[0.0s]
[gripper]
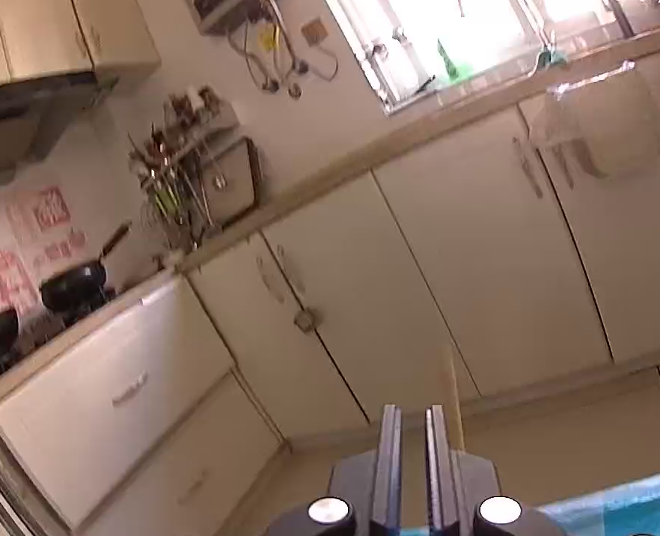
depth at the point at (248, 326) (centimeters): 140.0
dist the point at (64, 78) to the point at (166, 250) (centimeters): 87.5
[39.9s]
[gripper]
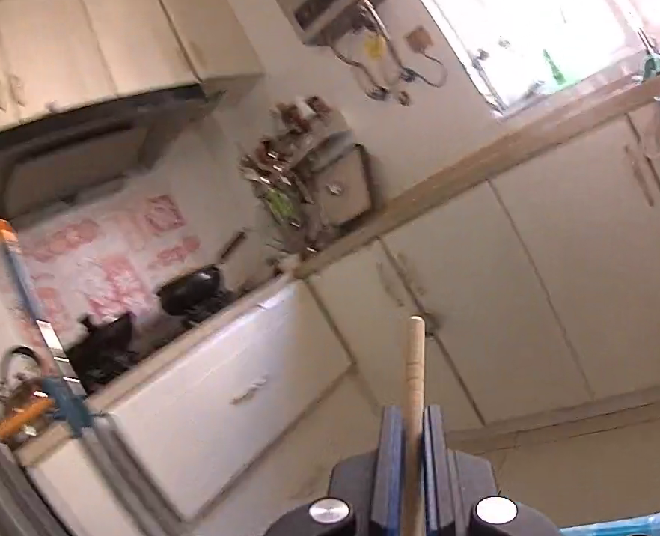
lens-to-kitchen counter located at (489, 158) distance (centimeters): 102.5
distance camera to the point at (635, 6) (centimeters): 106.7
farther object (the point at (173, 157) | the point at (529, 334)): point at (173, 157)
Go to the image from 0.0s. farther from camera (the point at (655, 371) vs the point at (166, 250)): point at (166, 250)
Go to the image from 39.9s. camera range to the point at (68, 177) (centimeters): 150.2
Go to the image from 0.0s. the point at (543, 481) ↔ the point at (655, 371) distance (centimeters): 41.8
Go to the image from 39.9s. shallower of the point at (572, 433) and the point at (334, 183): point at (572, 433)
